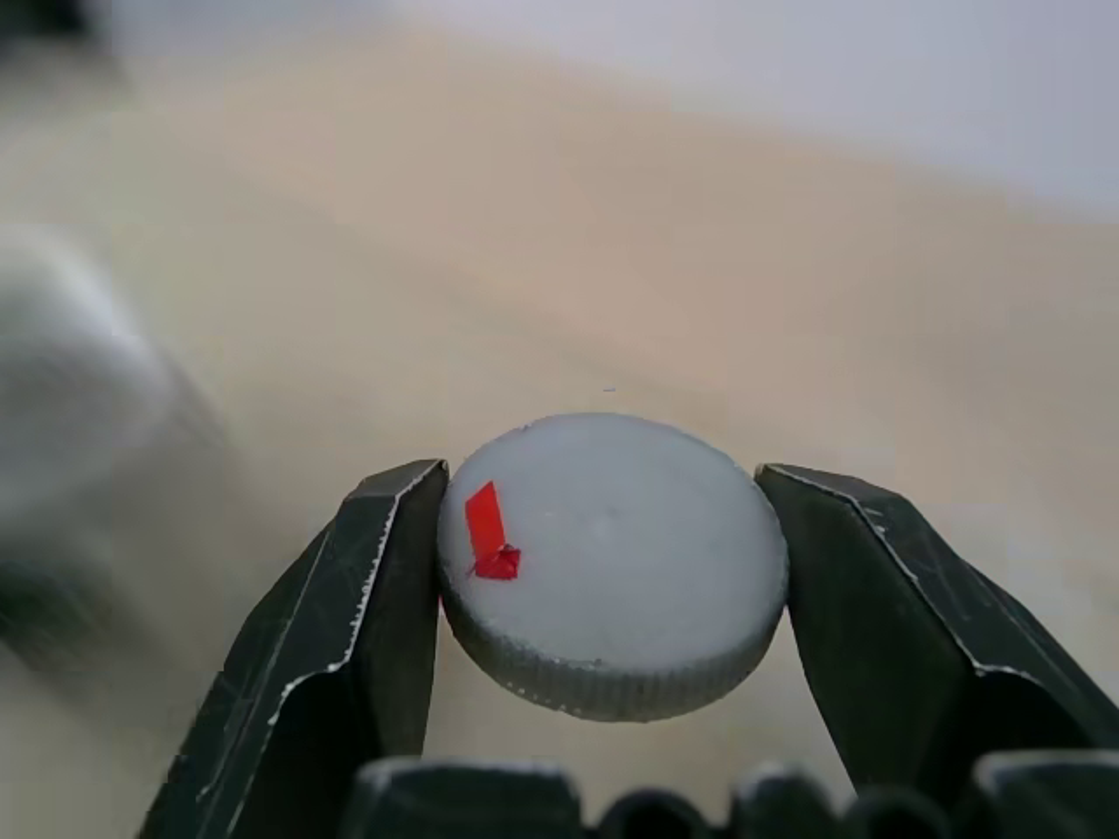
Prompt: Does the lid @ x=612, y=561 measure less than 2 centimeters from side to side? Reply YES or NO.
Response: NO

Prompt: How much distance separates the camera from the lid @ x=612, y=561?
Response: About 8.2 centimeters.

